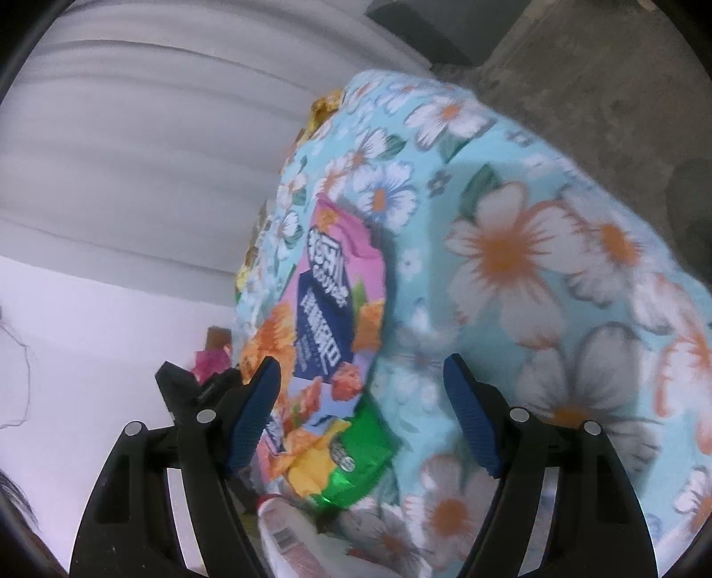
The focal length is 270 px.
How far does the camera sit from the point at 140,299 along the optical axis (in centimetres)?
99.6

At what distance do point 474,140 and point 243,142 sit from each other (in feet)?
3.28

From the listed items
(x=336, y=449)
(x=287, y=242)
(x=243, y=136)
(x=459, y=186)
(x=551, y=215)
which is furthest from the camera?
(x=243, y=136)

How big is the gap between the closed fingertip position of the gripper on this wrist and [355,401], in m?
0.02

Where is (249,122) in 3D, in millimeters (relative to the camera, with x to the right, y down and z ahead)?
(-410, -603, 786)

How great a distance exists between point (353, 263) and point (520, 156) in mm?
105

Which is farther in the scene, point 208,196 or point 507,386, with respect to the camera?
point 208,196

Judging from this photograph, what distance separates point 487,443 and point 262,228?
377 mm

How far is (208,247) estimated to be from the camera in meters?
1.10

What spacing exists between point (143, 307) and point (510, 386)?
1449mm

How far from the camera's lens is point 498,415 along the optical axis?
0.07m

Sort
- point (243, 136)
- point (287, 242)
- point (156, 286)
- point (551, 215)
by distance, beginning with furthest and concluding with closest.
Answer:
1. point (156, 286)
2. point (243, 136)
3. point (287, 242)
4. point (551, 215)

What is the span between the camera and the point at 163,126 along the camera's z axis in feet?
2.18

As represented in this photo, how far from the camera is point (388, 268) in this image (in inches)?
5.71

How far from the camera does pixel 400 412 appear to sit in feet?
0.40

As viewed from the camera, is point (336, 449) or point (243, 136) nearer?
point (336, 449)

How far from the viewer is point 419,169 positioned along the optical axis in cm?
13.6

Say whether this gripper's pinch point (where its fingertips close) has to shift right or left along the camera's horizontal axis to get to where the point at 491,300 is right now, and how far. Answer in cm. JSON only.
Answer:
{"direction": "right", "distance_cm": 4.5}

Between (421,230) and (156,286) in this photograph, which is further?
(156,286)

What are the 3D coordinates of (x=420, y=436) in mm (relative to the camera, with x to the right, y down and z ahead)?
(26, 66, 110)

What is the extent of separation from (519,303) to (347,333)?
0.10m

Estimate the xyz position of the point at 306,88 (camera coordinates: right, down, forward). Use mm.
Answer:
(-203, -717, 765)

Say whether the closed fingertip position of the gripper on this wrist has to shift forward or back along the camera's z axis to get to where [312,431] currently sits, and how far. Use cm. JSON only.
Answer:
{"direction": "forward", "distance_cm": 2.6}

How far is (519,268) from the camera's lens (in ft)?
0.28

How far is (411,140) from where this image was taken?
0.15 meters

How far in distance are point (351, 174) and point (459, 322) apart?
143 millimetres

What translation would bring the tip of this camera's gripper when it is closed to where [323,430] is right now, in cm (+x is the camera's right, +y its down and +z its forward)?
(-2.6, 4.6, 1.9)
